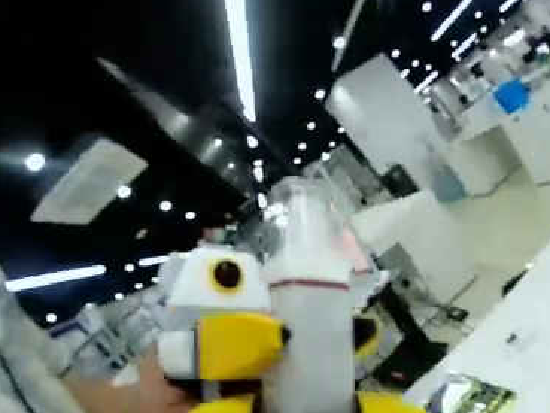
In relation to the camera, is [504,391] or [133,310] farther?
[133,310]

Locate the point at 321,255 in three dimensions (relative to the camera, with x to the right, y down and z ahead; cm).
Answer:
(1.6, 1.7, 10.5)

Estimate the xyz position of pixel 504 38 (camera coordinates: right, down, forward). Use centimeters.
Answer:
(400.1, -337.5, 397.4)

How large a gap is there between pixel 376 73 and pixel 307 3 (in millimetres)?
1975

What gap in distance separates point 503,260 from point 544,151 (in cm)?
110.8

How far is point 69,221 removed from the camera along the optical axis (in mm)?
2500

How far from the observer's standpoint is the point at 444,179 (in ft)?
12.23

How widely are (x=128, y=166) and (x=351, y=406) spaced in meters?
2.92

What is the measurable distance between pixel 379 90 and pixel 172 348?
15.810ft

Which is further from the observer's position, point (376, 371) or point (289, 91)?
point (289, 91)

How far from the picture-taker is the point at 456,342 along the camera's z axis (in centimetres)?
141.0

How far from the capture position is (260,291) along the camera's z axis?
219 mm

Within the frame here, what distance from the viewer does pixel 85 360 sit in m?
3.97

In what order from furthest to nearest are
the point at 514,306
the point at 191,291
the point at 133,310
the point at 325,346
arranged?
1. the point at 133,310
2. the point at 514,306
3. the point at 191,291
4. the point at 325,346

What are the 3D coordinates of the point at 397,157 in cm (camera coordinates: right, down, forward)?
(174.8, -76.1, 427.4)

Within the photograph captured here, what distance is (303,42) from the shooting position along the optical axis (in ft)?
11.19

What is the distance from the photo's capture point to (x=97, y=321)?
4395 mm

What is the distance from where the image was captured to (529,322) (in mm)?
360

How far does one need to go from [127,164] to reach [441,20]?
17.530 ft

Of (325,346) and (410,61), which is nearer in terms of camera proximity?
(325,346)

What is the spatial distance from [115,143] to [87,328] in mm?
3749

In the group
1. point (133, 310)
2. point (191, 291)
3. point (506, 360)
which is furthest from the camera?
point (133, 310)

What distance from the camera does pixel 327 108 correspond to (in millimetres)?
5092
